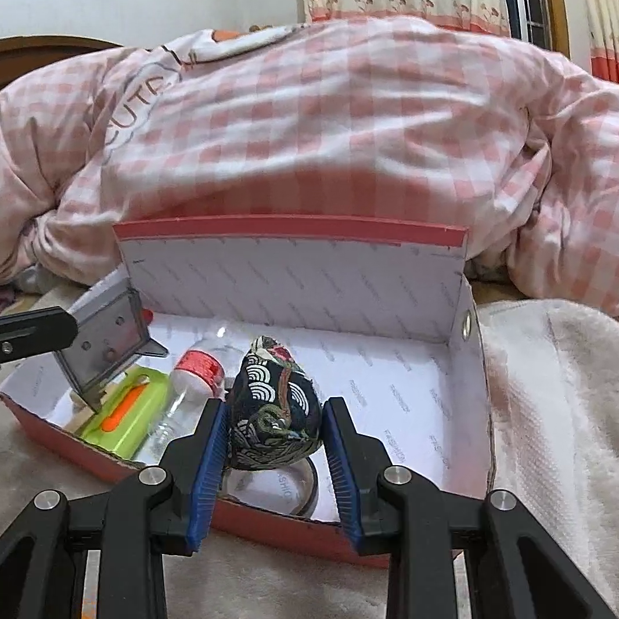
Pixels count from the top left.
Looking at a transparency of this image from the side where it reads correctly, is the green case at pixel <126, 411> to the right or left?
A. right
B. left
B. left
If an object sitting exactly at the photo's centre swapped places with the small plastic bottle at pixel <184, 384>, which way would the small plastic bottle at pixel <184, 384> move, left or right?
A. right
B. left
A. right
